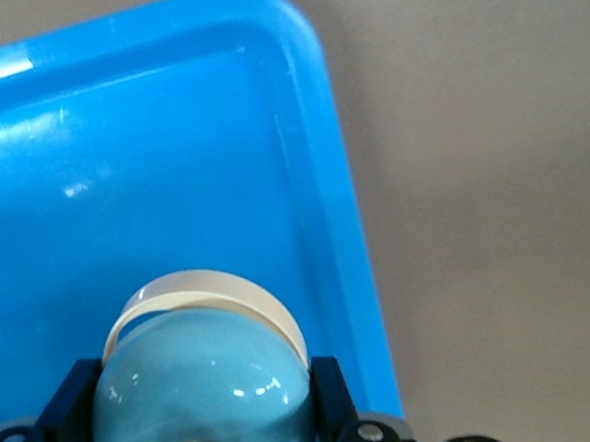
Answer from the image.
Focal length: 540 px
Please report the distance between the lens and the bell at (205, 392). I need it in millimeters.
121mm
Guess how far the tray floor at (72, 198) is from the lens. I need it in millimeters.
244mm
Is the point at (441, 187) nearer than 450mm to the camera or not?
yep
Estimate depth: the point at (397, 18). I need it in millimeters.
231mm
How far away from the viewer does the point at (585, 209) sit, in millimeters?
260mm
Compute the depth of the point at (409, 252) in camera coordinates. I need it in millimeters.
263mm
